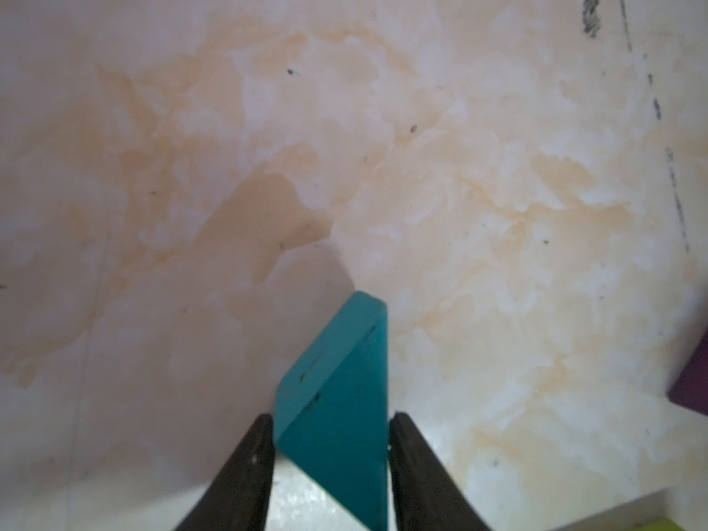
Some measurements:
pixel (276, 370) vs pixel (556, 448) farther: Pixel (556, 448)
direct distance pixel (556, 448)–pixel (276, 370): 11 centimeters
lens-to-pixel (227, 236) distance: 9 centimeters
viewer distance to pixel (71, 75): 8 centimeters
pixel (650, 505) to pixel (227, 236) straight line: 20 centimeters
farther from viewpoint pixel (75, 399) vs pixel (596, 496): Pixel (596, 496)
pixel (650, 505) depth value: 14 centimeters
